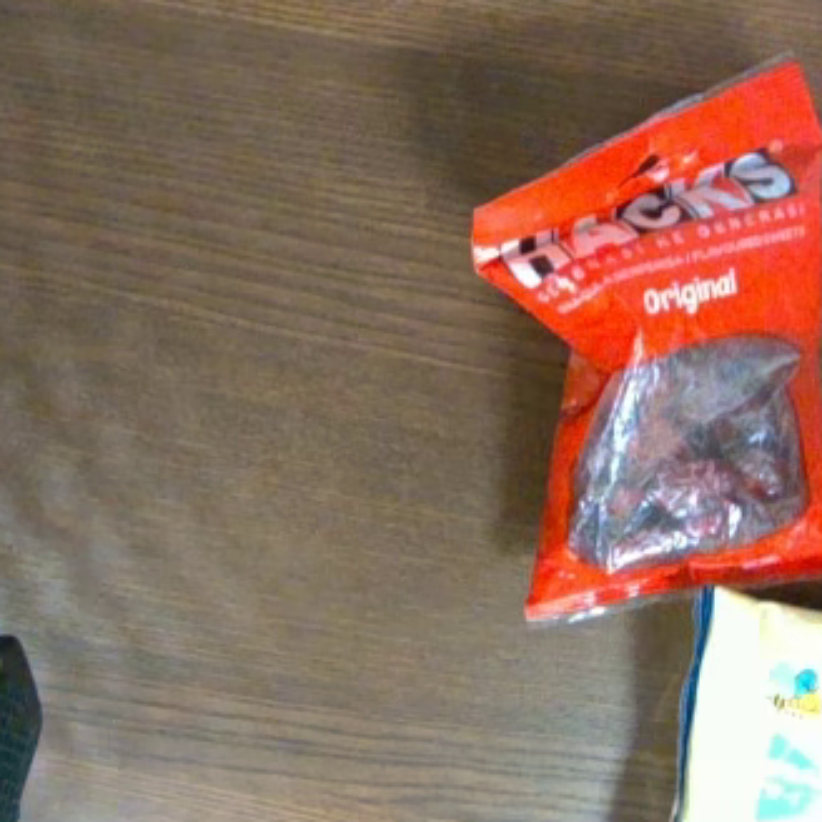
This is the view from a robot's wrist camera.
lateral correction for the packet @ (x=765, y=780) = Right
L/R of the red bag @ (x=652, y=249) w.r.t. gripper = Right
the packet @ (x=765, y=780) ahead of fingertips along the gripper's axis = 10.7 cm
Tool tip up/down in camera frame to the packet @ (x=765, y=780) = Down
